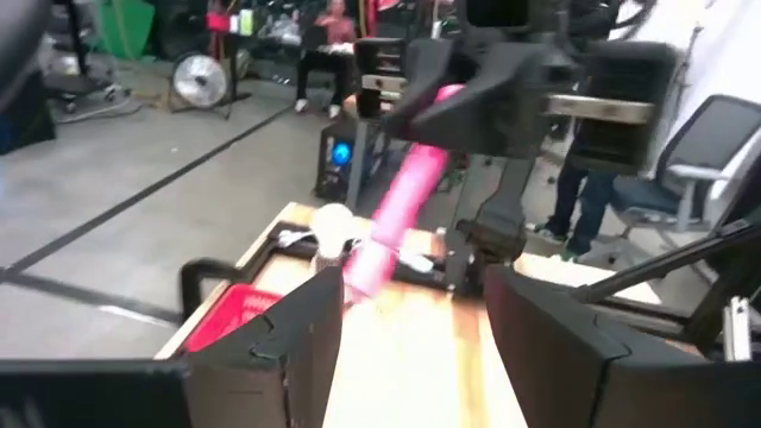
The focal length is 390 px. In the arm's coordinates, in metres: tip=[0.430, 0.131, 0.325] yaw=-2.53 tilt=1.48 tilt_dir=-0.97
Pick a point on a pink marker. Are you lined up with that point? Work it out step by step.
Pink marker: pixel (369, 271)
Spot straight below the gripper: below the image
Gap right in the image ~ -0.013 m
Gap up in the image ~ 0.057 m
Image right, in the arm's axes = (cos(yaw), sin(yaw)) = (cos(-2.53), sin(-2.53)) = (-0.819, -0.574)
Image up, in the arm's axes = (-sin(yaw), cos(yaw)) = (0.574, -0.819)
Move = gap right * image right + gap up * image up = -0.013 * (-0.819, -0.574) + 0.057 * (0.574, -0.819) = (0.043, -0.039) m
Goal = tip + move = (0.430, 0.131) + (0.043, -0.039) = (0.473, 0.092) m
Distance to move = sqrt(0.043**2 + (-0.039)**2) = 0.058 m
Lined up (within 0.02 m)? 0.058 >= 0.02, so no
